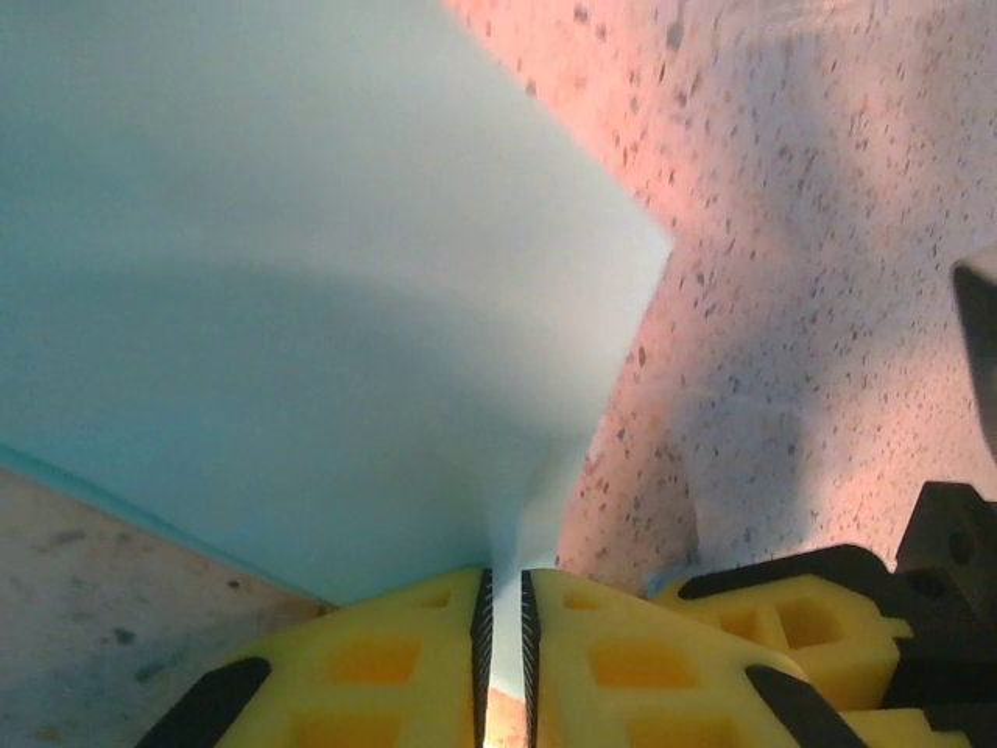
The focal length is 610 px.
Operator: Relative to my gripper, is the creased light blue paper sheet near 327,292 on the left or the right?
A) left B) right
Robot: A)
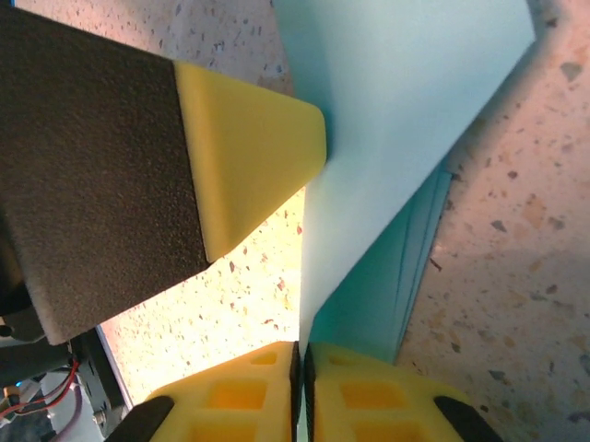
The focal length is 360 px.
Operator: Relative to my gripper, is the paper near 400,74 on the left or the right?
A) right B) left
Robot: A)
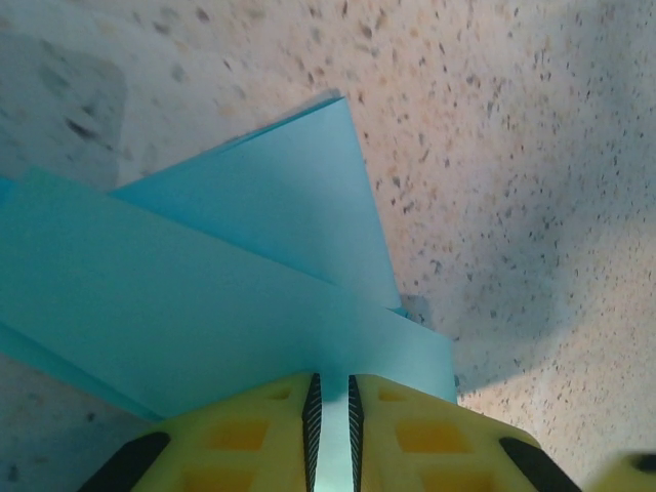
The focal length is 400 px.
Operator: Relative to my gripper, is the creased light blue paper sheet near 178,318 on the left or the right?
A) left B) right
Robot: A)
